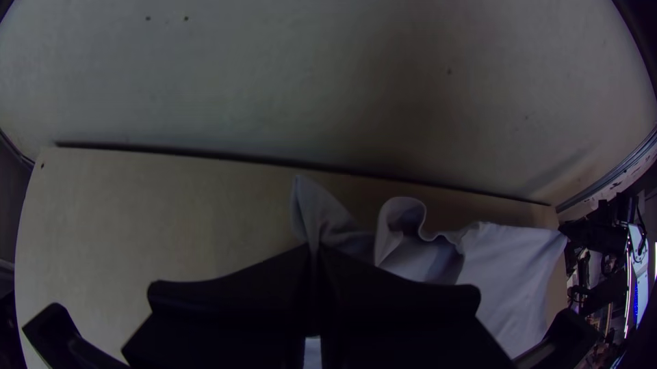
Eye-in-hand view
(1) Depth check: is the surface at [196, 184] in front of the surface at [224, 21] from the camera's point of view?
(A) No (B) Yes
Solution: (A)
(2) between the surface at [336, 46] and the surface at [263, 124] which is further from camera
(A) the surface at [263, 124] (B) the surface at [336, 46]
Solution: (A)
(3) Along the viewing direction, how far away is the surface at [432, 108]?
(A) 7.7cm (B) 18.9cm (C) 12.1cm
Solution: (B)
